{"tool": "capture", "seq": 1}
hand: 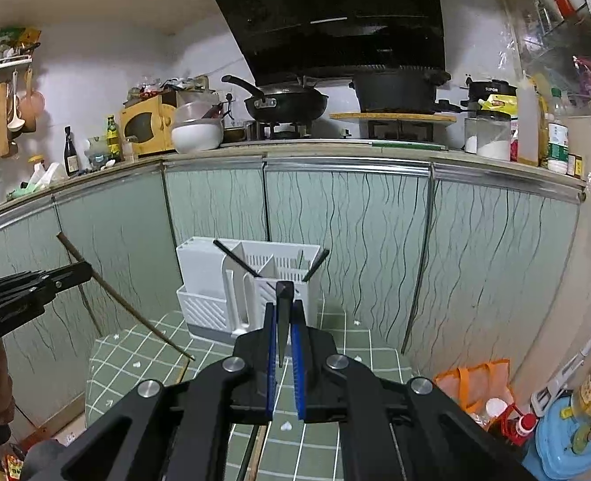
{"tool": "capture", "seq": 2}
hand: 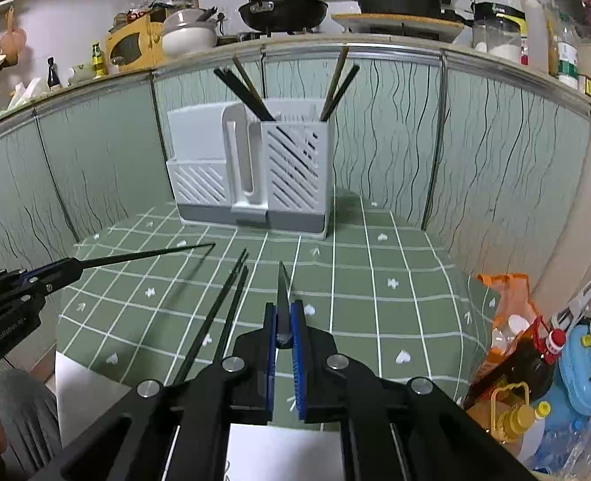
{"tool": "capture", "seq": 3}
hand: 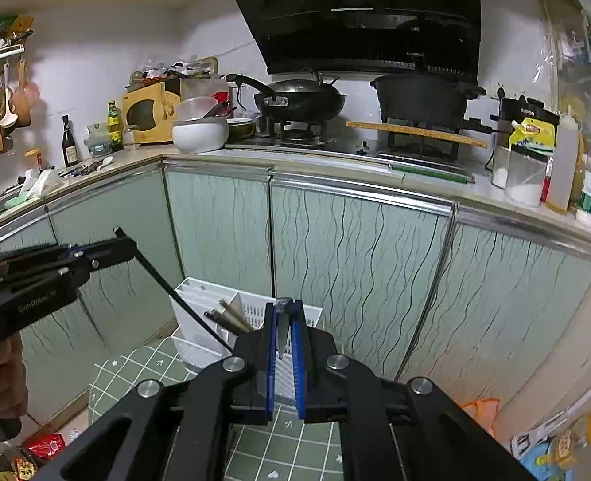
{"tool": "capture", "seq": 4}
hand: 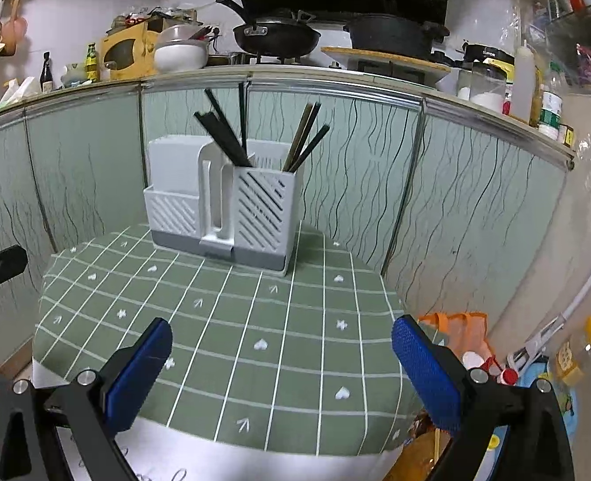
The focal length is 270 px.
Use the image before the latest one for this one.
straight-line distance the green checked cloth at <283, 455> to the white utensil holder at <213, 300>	11 in
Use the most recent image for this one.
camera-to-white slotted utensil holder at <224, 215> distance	15 in
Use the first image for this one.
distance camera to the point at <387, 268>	27 in
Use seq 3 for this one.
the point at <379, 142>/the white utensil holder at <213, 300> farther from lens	The point at <379, 142>
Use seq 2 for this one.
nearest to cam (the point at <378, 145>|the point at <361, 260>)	The point at <361, 260>
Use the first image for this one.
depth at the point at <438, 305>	25 in
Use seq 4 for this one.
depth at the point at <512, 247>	22 in
